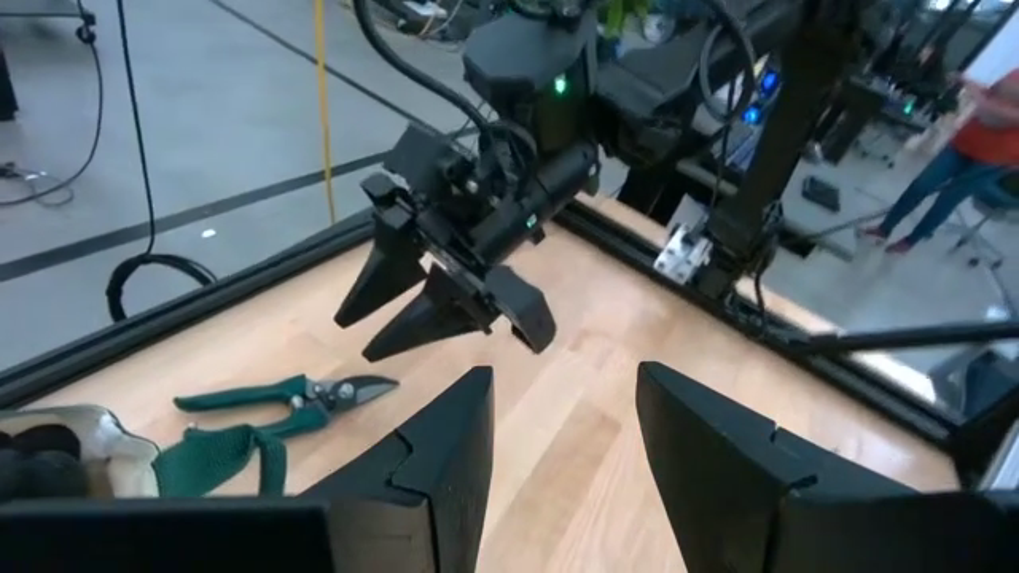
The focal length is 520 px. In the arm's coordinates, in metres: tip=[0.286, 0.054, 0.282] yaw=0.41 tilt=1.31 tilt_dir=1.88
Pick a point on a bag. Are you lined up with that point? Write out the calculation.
Bag: pixel (118, 457)
Going straight down, the gripper lands: below the picture
Error right in the picture ~ -0.132 m
Error up in the picture ~ 0.056 m
Picture right, in the arm's axes = (cos(yaw), sin(yaw)) = (cos(0.41), sin(0.41)) = (0.917, 0.399)
Picture up, in the arm's axes = (-sin(yaw), cos(yaw)) = (-0.399, 0.917)
Move = error right * picture right + error up * picture up = -0.132 * (0.917, 0.399) + 0.056 * (-0.399, 0.917) = (-0.143, -0.001) m
Target = tip + move = (0.286, 0.054) + (-0.143, -0.001) = (0.143, 0.053) m
Distance to move = sqrt((-0.143)**2 + (-0.001)**2) = 0.143 m
Lined up (within 0.02 m)? 0.143 >= 0.02, so no
